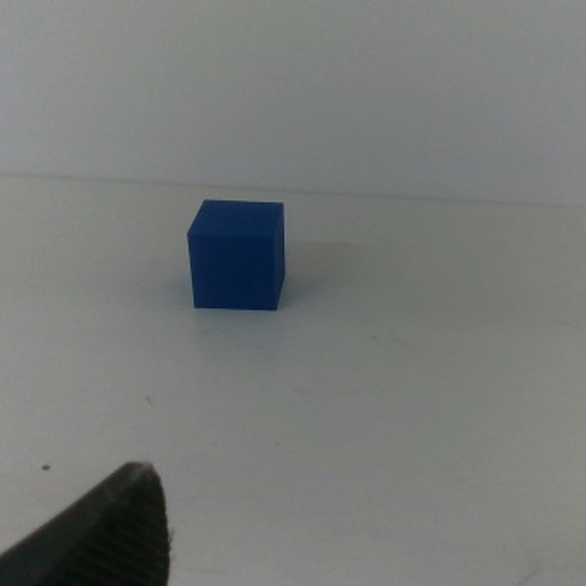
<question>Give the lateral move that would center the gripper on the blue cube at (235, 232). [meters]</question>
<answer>Left 0.080 meters.</answer>
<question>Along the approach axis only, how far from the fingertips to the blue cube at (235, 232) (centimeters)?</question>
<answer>Approximately 33.5 centimeters.</answer>
